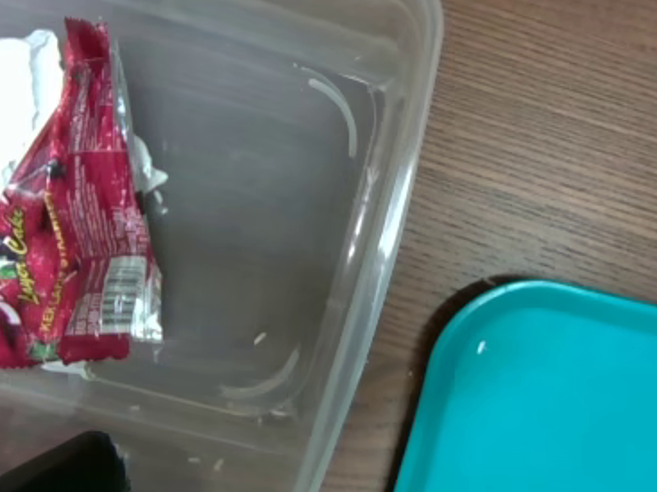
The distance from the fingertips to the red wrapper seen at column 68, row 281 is 18.3 centimetres.
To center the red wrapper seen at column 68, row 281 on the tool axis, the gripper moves 12.8 centimetres to the left and 3.4 centimetres down.
